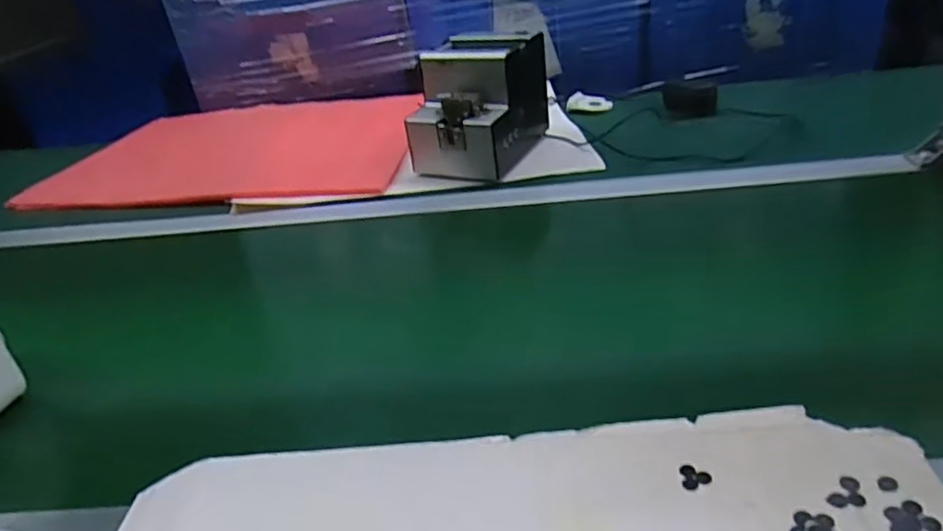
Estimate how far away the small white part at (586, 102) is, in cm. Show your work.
Opposite edges: (566, 101), (613, 103)
Actual size ≈ 7.5 cm
Apparent size = sqrt((613 - 566)^2 + (103 - 101)^2) = 47 px
Focal length ≈ 640 px
Distance = focal length * actual size / apparent size = 640 * 7.5 / 47 = 102.1 cm
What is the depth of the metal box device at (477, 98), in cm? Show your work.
Opposite edges: (476, 33), (476, 181)
Actual size ≈ 20.2 cm
Apparent size = 181 - 33 = 148 px
Distance = focal length * actual size / apparent size = 640 * 20.2 / 148 = 87.4 cm
